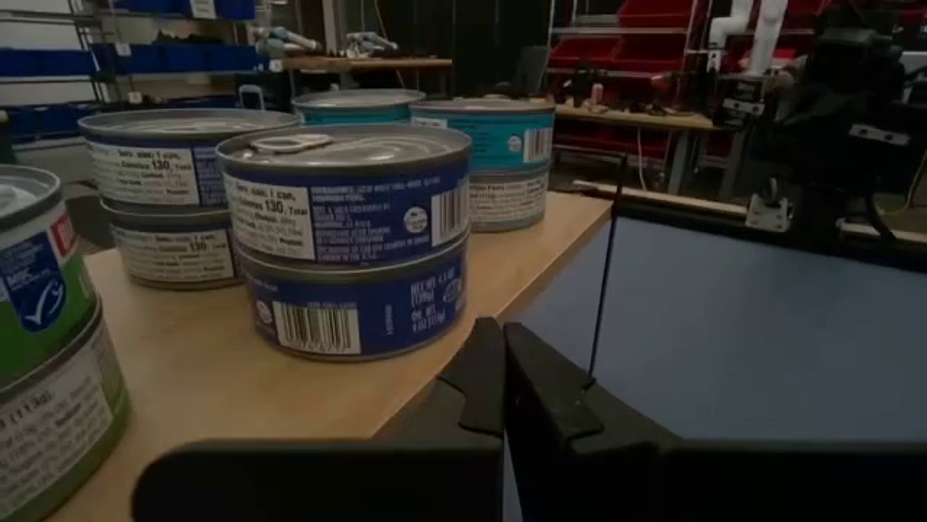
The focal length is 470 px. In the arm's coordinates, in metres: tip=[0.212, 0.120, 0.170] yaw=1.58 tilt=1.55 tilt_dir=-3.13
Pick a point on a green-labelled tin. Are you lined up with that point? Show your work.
Green-labelled tin: pixel (44, 334)
Spot straight below the gripper: below the picture
Error right in the picture ≈ -0.095 m
Error up in the picture ≈ -0.015 m, ignoring height (the point only appears above the landing spot because of the viewpoint)
Picture right, in the arm's axes = (cos(yaw), sin(yaw)) = (cos(1.58), sin(1.58)) = (-0.009, 1.000)
Picture up, in the arm's axes = (-sin(yaw), cos(yaw)) = (-1.000, -0.009)
Move = error right * picture right + error up * picture up = -0.095 * (-0.009, 1.000) + (-0.015) * (-1.000, -0.009) = (0.016, -0.095) m
Goal = tip + move = (0.212, 0.120) + (0.016, -0.095) = (0.228, 0.025) m
Length of the move = sqrt(0.016^2 + (-0.095)^2) = 0.096 m
Lined up (within 0.02 m)? 0.096 >= 0.02, so no
